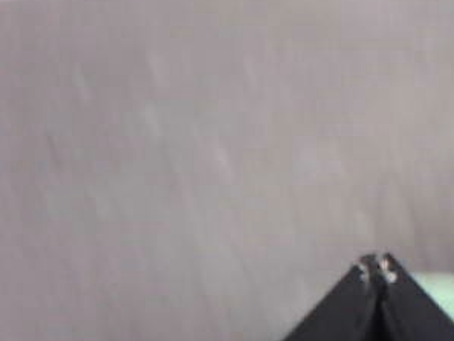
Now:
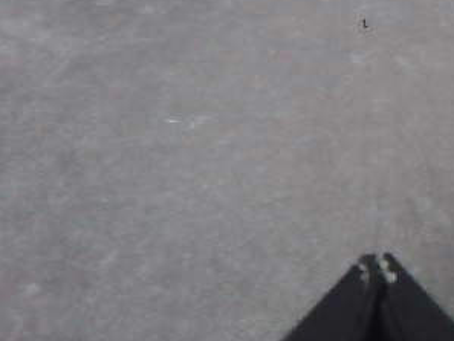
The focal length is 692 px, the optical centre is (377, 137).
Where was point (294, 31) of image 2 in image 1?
out of view
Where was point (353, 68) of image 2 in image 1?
[53, 217]
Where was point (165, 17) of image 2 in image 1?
out of view
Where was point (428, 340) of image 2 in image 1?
on the gripper
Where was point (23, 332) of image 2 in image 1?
out of view
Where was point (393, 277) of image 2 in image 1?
on the gripper
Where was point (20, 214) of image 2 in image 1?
out of view
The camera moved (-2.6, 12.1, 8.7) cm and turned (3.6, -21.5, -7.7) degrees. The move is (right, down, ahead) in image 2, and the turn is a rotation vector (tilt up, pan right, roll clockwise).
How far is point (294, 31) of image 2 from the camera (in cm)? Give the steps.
Match in image 1: out of view, so can't triangulate
Estimated depth ≈ 52.4 cm
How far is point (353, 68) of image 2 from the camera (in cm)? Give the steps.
Match in image 1: (53, 217)
Lens distortion: small
Without the rotation = (53, 217) rotated by (-3.6, 21.5, 7.7) degrees = (322, 228)
Disparity in y = 228 - 68 = 160 px
Pixels from centre = 228 - 137 = 91 px
Depth = (focal length · move down - pixels from centre · move ahead) / disparity = (692 · 12.1 - 91 · 8.7) / 160 = (8373.2 - 791.7) / 160 = 7581.5 / 160 = 47.4 cm
